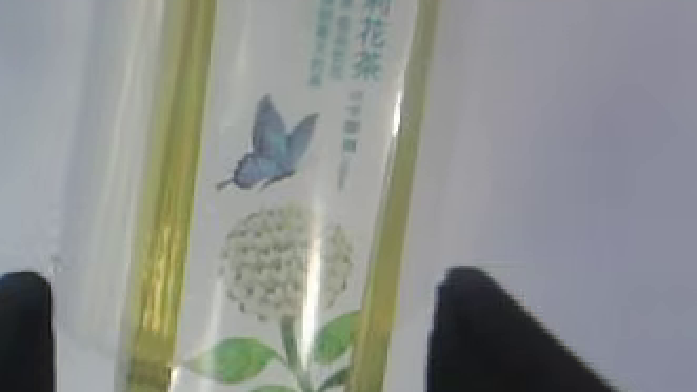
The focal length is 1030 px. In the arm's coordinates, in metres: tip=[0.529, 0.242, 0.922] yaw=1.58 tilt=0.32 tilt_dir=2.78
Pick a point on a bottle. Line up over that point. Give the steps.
Bottle: pixel (287, 64)
Where the gripper would land: (179, 184)
Gap right in the picture ≈ 0.022 m
Gap up in the picture ≈ 0.026 m
Picture right, in the arm's axes = (cos(yaw), sin(yaw)) = (cos(1.58), sin(1.58)) = (-0.009, 1.000)
Picture up, in the arm's axes = (-sin(yaw), cos(yaw)) = (-1.000, -0.009)
Move = gap right × picture right + gap up × picture up = 0.022 × (-0.009, 1.000) + 0.026 × (-1.000, -0.009) = (-0.026, 0.022) m
Goal = tip + move = (0.529, 0.242) + (-0.026, 0.022) = (0.503, 0.264) m
Length of the move = √((-0.026)² + 0.022²) = 0.034 m
Lined up before moving (within 0.02 m)? 0.034 ≥ 0.02, so no
